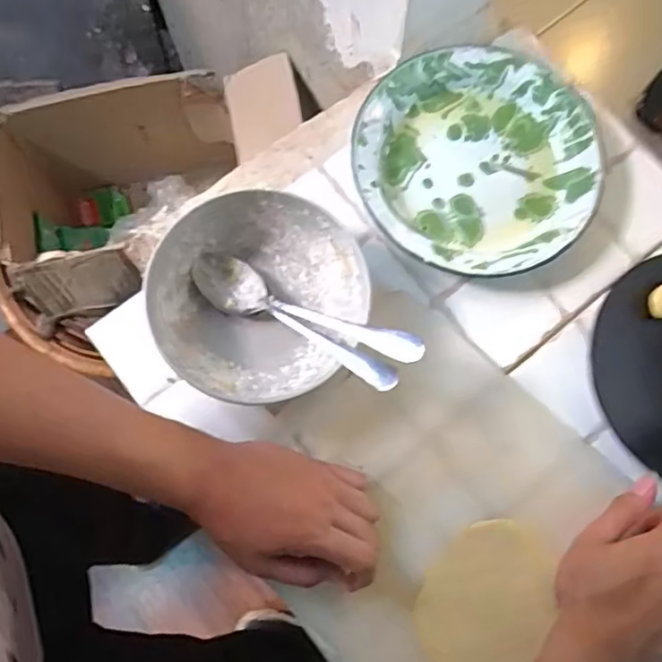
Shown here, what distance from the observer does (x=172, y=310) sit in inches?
19.05

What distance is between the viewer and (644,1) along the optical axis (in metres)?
1.659

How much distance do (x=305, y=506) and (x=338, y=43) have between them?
19.49 inches

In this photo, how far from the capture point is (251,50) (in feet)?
2.808

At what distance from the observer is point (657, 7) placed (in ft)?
5.488

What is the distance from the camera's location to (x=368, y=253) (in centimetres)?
52.3

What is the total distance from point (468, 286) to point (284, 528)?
255 mm

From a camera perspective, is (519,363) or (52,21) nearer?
(519,363)

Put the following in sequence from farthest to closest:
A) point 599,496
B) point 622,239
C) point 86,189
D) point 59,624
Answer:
point 86,189, point 59,624, point 622,239, point 599,496

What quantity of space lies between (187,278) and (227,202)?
0.071 m

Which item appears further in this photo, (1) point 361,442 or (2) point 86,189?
(2) point 86,189

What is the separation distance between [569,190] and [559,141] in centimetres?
4.8

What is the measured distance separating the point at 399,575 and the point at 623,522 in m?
0.171

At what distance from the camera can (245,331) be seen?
1.644 ft

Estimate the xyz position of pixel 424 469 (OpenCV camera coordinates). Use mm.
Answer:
(75, 111, 482)

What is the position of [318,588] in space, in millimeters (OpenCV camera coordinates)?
(-10, 195, 455)

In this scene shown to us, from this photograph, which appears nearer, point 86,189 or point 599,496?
point 599,496

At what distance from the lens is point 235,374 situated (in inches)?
19.04

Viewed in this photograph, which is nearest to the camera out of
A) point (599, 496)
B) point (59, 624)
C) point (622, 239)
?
point (599, 496)

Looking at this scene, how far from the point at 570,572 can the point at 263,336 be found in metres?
0.294

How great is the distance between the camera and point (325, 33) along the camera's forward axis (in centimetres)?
66.4

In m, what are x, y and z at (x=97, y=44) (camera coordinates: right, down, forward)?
(-0.617, -0.757, 1.595)

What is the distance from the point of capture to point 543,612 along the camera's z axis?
0.455 m
